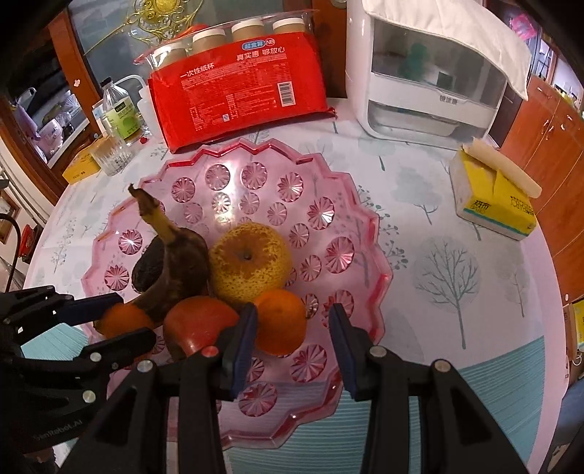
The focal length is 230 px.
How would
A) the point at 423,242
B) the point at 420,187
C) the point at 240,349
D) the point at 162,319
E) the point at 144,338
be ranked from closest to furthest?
1. the point at 240,349
2. the point at 144,338
3. the point at 162,319
4. the point at 423,242
5. the point at 420,187

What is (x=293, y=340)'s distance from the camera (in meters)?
0.133

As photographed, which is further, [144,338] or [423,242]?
[423,242]

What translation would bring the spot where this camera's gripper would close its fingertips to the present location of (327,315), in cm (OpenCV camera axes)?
(2.4, 1.0, 2.6)

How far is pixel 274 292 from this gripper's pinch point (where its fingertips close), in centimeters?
2.3

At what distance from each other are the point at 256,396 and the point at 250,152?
8.71 inches

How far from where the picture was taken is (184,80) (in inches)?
9.28

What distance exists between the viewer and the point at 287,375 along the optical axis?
13.5 cm

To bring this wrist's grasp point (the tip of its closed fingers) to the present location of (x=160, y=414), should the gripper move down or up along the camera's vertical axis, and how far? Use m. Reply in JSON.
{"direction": "down", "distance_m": 0.020}

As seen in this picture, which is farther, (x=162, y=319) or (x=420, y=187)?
(x=420, y=187)

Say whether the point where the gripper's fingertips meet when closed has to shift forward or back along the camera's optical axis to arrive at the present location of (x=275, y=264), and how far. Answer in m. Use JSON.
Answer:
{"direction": "forward", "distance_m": 0.031}

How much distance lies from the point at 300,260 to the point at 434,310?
0.470 feet

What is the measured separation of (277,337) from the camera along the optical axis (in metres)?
0.131

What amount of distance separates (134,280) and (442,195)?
0.374 meters

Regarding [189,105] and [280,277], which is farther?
[189,105]

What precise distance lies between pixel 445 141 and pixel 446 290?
0.274m

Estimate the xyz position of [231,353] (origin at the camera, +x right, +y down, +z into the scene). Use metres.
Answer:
(-0.024, 0.040, 0.079)

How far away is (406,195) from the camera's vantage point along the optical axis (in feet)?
0.823

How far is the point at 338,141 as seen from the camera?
30.9 centimetres

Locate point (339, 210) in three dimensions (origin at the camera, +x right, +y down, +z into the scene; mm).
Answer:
(39, -33, 179)

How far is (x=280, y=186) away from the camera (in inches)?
8.55

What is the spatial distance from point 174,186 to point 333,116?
29.6cm

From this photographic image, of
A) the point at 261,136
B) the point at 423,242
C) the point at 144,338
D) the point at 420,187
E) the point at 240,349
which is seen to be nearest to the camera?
the point at 240,349

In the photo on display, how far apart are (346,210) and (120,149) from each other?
471 mm

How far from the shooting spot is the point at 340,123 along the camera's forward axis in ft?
1.097

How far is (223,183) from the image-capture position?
23.0cm

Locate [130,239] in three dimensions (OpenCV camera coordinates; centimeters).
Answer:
(-17.9, -1.3, 19.8)
